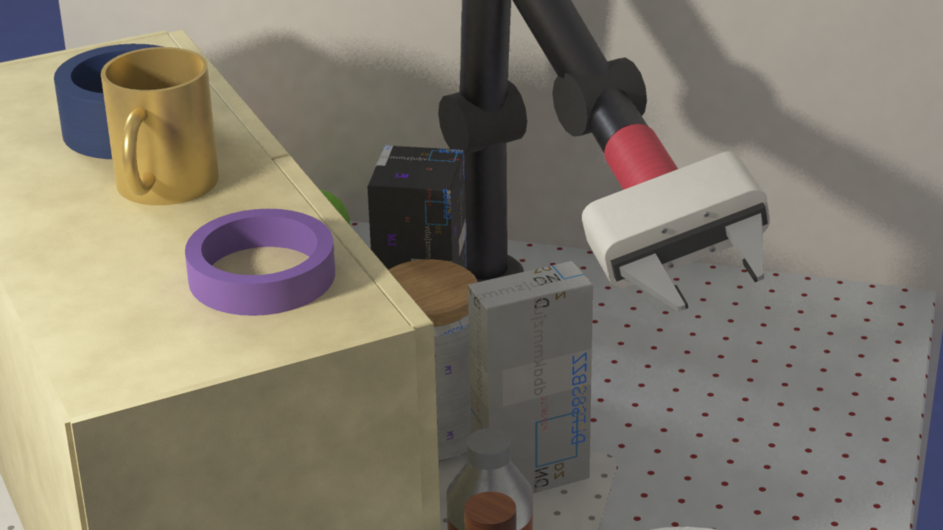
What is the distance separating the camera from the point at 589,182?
1737mm

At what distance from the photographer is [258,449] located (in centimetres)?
115.7

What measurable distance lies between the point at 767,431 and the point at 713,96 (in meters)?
0.32

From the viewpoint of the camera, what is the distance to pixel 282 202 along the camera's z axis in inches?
51.63

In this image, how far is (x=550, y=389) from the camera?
140.6 centimetres

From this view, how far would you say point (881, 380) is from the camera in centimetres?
157.9

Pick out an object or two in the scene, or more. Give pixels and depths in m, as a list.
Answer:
- mug (160, 125): 1.279 m
- bottle (489, 476): 1.262 m

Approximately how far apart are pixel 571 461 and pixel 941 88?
47.2 centimetres

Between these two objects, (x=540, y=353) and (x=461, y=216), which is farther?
(x=461, y=216)

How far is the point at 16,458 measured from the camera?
135.7 cm

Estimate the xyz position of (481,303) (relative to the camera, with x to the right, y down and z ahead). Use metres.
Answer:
(0.007, 0.028, 1.355)

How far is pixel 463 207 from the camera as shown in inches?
60.54

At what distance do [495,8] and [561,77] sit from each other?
7.9cm

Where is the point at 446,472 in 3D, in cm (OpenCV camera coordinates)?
(-2.0, 16.5, 147.7)

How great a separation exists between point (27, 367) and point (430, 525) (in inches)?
11.36

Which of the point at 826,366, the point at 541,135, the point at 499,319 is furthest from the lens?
the point at 541,135

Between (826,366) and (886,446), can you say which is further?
(826,366)

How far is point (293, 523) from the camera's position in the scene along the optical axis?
119.8 cm
